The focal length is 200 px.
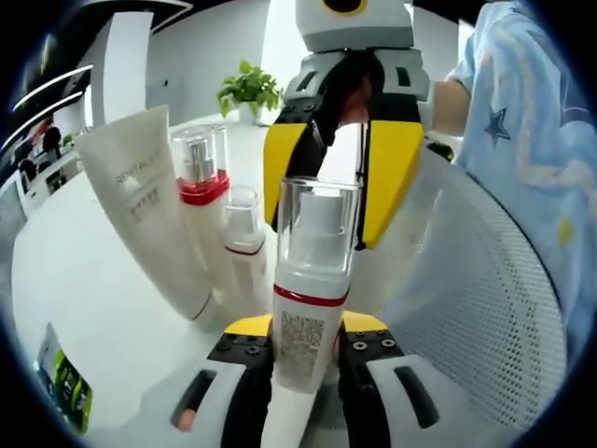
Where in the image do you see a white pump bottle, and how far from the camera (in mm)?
(305, 314), 71 mm

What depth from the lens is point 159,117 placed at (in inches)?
2.87

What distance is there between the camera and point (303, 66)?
0.10m

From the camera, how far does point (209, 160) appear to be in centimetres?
11.7

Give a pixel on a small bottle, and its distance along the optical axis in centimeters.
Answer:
[243,251], 14.1 centimeters

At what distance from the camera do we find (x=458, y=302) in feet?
0.40

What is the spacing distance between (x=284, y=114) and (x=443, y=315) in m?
0.20

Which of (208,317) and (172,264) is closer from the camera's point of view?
(172,264)

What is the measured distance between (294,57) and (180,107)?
1.92 meters

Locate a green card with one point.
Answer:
(61, 388)

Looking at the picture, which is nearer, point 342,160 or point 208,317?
point 208,317

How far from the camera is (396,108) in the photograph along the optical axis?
6.3 centimetres

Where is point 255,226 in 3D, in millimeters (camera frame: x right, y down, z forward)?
(-33, 2, 135)

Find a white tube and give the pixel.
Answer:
(140, 205)

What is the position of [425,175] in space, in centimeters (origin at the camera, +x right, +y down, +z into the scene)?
(15.4, -5.9, 20.7)

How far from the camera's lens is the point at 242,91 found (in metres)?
0.84

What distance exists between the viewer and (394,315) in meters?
0.17

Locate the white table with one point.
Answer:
(65, 280)

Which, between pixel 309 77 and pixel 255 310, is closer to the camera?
pixel 309 77

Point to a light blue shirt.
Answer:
(533,140)

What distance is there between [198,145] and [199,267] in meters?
0.09

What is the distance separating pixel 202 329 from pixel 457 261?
25.2 cm

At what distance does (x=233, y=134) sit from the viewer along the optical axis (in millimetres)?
742
